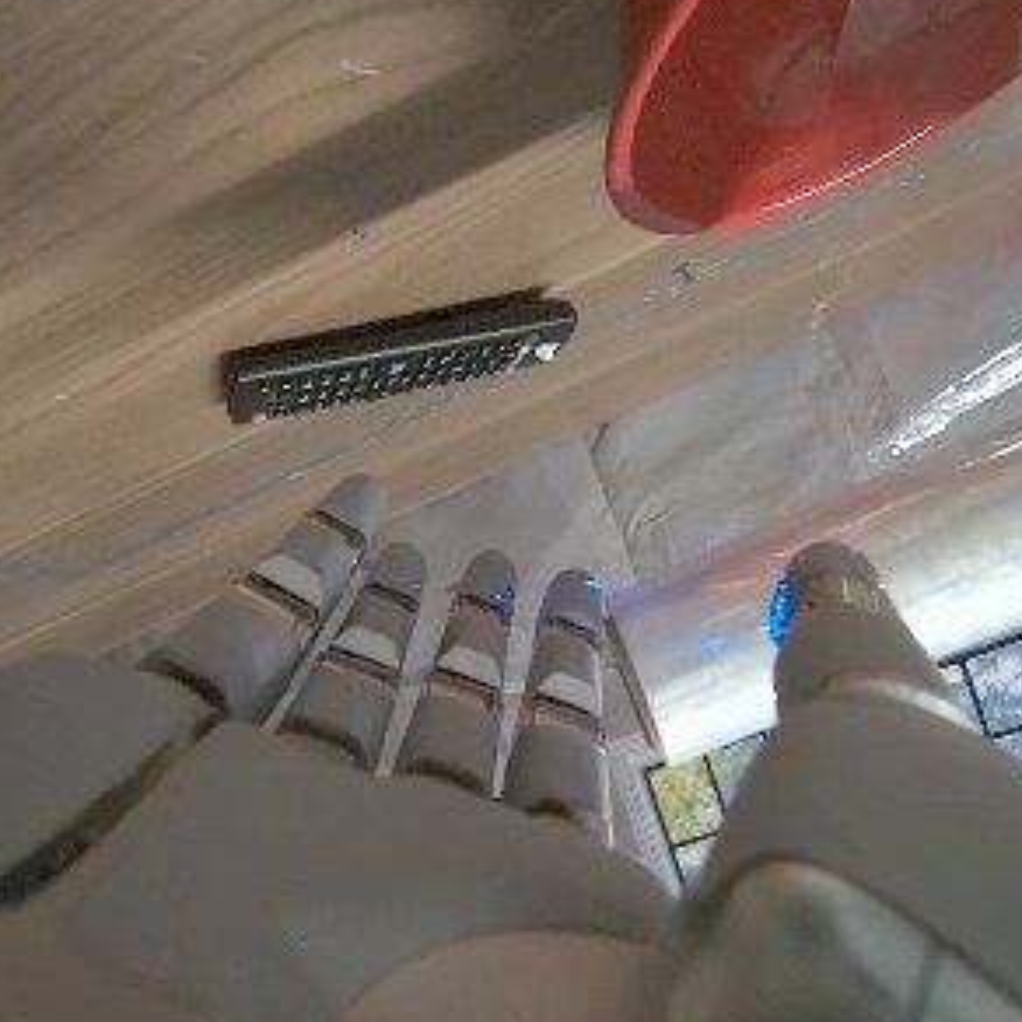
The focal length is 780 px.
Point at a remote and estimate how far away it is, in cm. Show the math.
Position in the image: (400, 362)
Endpoints: (221, 392), (574, 319)
Apparent size = sqrt((574 - 221)^2 + (392 - 319)^2) = 360 px
True size ≈ 16.8 cm
Distance from the camera = focal length * true size / apparent size = 780 * 16.8 / 360 = 36.4 cm
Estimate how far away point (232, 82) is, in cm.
19.4
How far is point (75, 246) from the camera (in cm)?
22.6
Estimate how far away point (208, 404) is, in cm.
35.5
